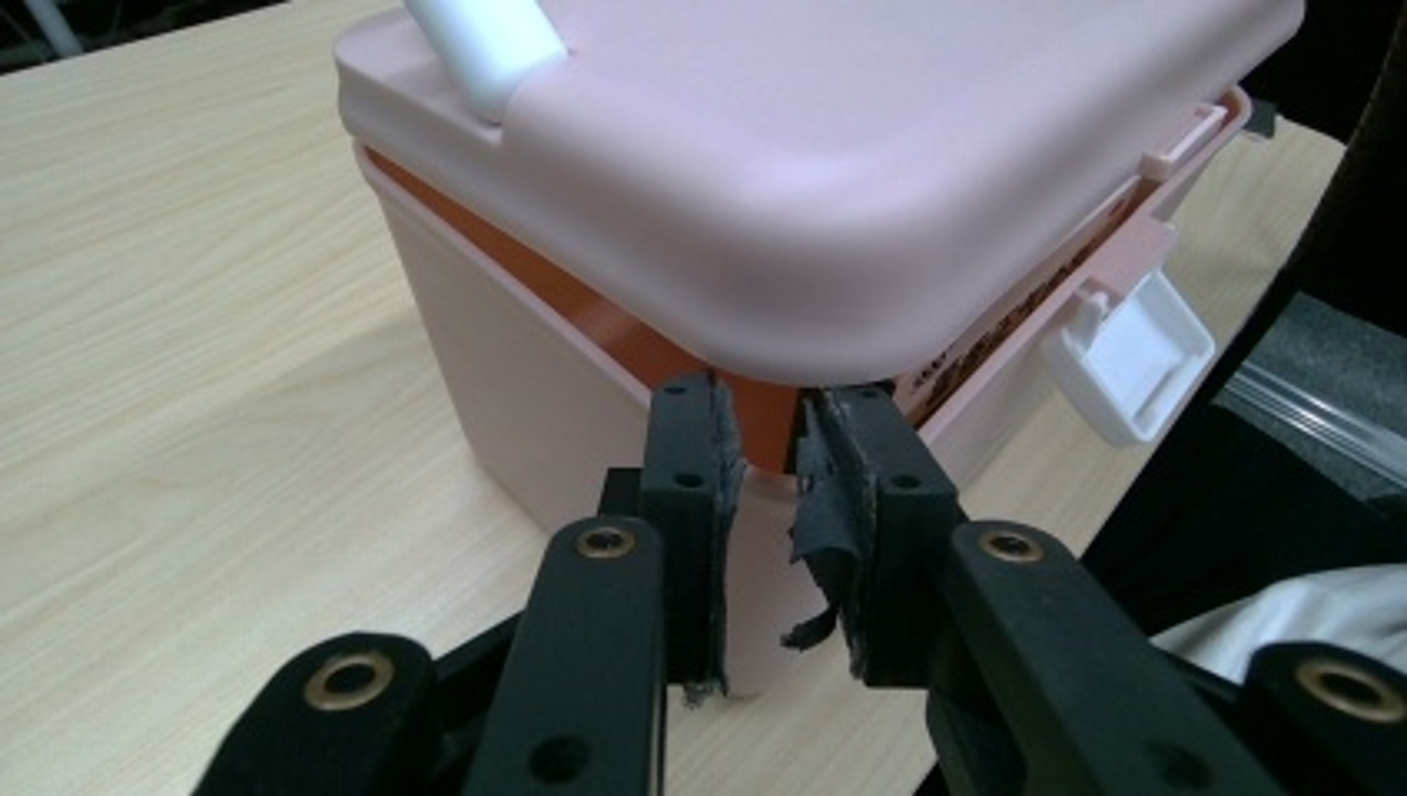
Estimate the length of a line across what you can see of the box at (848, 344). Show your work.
True size ≈ 20.7 cm
Endpoints: (436, 344), (1206, 344)
Size in pixels = 1206 − 436 = 770 px
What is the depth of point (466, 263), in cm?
16.0
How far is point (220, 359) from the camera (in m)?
0.29
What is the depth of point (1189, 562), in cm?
32.3
